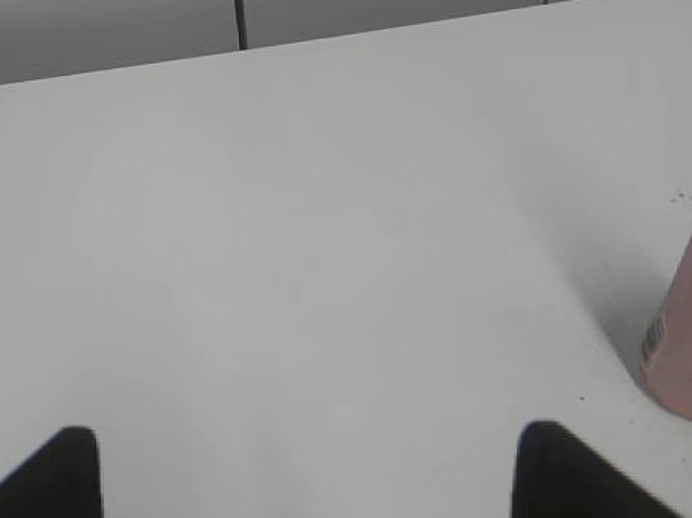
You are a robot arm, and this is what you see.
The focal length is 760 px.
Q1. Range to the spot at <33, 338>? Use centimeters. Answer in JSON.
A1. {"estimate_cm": 32.1}

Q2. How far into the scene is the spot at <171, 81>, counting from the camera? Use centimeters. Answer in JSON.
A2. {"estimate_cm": 47.2}

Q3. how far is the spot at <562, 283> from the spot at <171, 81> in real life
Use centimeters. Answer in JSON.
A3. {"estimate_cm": 26.9}

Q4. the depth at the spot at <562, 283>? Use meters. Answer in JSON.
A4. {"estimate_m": 0.345}

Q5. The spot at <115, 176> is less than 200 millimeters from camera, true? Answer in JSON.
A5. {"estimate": false}

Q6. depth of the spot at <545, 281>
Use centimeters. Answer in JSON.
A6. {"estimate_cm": 34.6}

